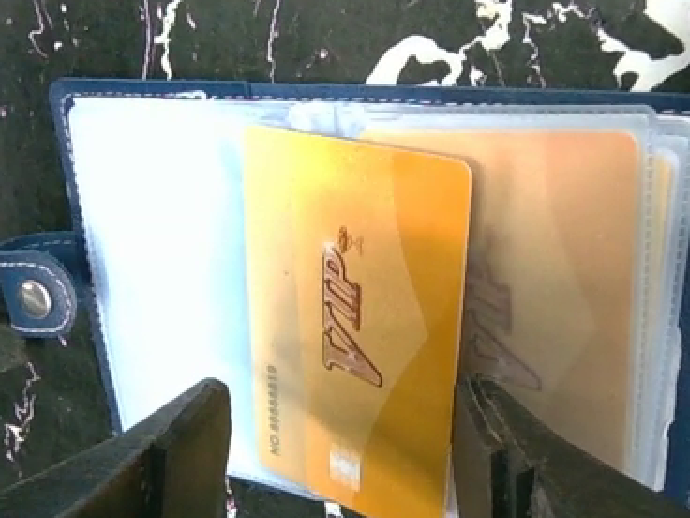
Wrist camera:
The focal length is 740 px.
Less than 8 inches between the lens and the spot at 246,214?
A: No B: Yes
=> B
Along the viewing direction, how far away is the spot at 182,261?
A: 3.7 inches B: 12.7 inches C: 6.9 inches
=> C
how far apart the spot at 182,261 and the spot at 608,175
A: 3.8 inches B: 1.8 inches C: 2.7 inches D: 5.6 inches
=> A
